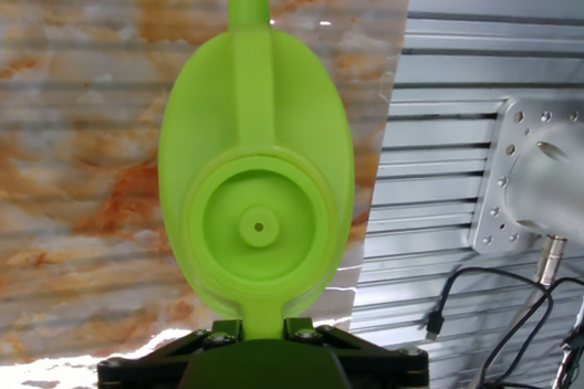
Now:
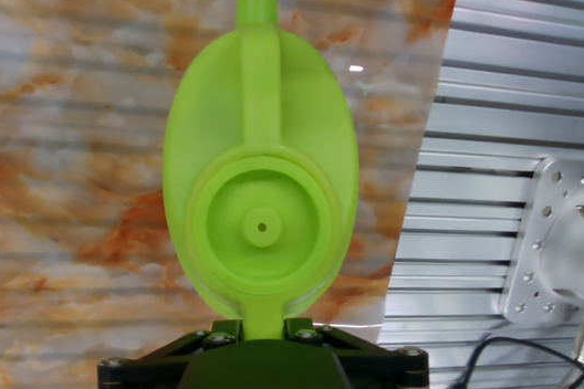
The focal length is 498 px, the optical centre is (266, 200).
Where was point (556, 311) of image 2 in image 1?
[520, 240]
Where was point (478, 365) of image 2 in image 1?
[451, 294]
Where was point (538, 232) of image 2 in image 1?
[502, 170]
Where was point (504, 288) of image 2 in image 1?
[473, 223]
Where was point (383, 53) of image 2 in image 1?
[350, 11]
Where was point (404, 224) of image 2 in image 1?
[378, 173]
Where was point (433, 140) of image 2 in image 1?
[401, 91]
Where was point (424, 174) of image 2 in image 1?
[394, 124]
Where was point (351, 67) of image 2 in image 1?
[319, 23]
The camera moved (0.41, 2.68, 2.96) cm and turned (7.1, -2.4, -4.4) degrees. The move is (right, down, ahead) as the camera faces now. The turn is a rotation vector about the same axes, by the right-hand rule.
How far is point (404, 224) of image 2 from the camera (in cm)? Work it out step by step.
Same point in image 1: (378, 173)
Lens distortion: small
With the camera's turn undone = (378, 173) rotated by (-7.1, 2.4, 4.4) degrees = (400, 244)
Disparity in y = 244 - 224 = 20 px
Pixels from centre = 244 - 200 = 44 px
Depth = (focal length × move down - pixels from centre × move ahead) / disparity = (498 × 2.68 - 44 × 2.96) / 20 = (1334.64 - 130.24) / 20 = 1204.4 / 20 = 60.2 cm
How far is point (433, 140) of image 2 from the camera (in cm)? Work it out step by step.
Same point in image 1: (401, 91)
Lens distortion: small
With the camera's turn undone = (401, 91) rotated by (-7.1, 2.4, 4.4) degrees = (427, 165)
Disparity in y = 165 - 140 = 25 px
Pixels from centre = 165 - 200 = -35 px
Depth = (focal length × move down - pixels from centre × move ahead) / disparity = (498 × 2.68 - (-35) × 2.96) / 25 = (1334.64 - (-103.6)) / 25 = 1438.24 / 25 = 57.5 cm
